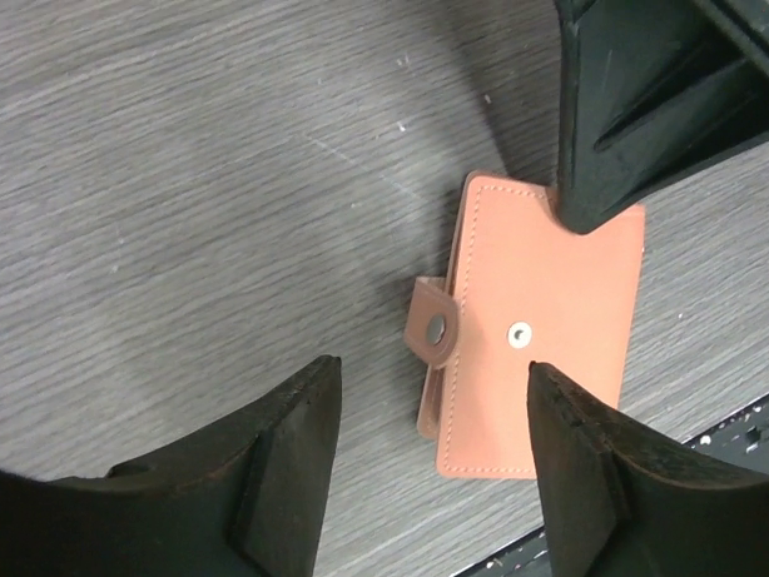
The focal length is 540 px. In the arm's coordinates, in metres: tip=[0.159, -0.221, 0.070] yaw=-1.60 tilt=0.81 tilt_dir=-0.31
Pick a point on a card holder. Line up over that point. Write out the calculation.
Card holder: pixel (529, 303)
Spot straight below the gripper: (402, 344)
Gap right in the picture ~ 0.043 m
Gap up in the picture ~ 0.013 m
Picture right, in the arm's axes = (cos(yaw), sin(yaw)) = (cos(-1.60), sin(-1.60)) = (-0.029, -1.000)
Picture up, in the arm's axes = (-sin(yaw), cos(yaw)) = (1.000, -0.029)
Move = gap right * picture right + gap up * picture up = 0.043 * (-0.029, -1.000) + 0.013 * (1.000, -0.029) = (0.012, -0.043) m
New position = tip + move = (0.159, -0.221) + (0.012, -0.043) = (0.171, -0.264) m
Distance to move = sqrt(0.012**2 + (-0.043)**2) = 0.045 m
Lined up to begin with (within 0.02 m)? 0.045 >= 0.02, so no
